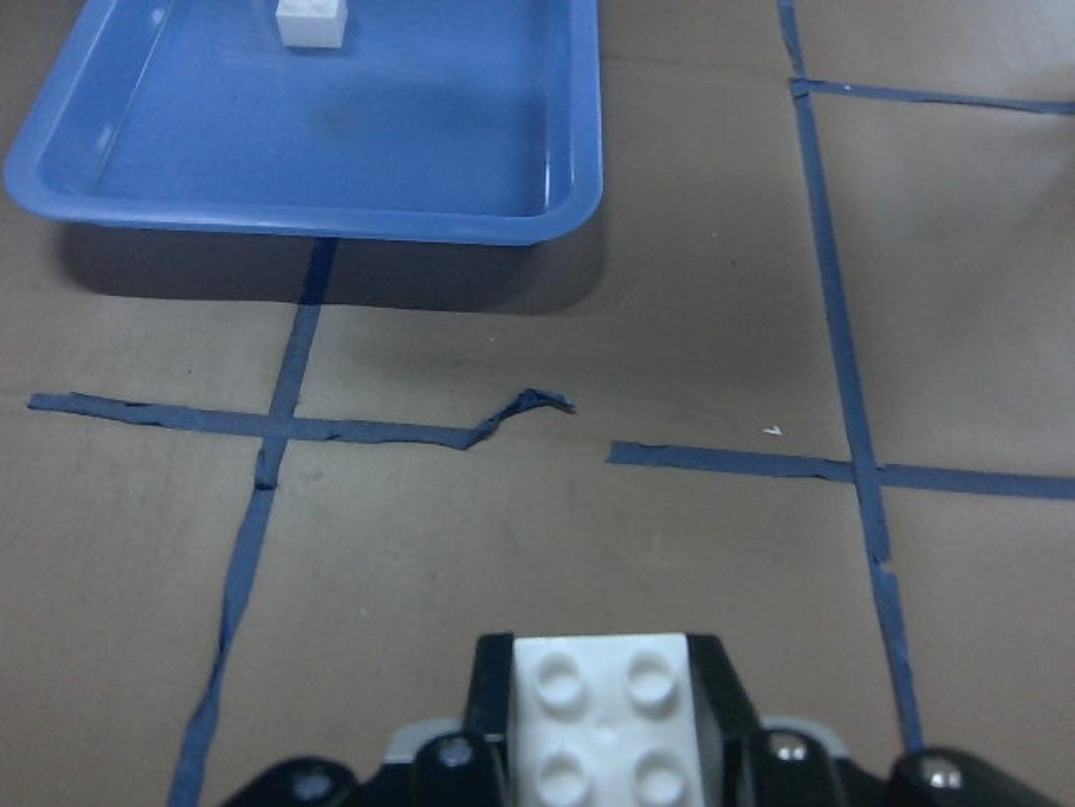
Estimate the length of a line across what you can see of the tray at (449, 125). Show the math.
Actual span ≈ 26.3 cm
Edges: (27, 122), (598, 122)
Span in pixels = 598 - 27 = 571 px
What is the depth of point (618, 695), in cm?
14.2
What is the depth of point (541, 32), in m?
0.46
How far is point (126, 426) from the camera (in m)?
0.32
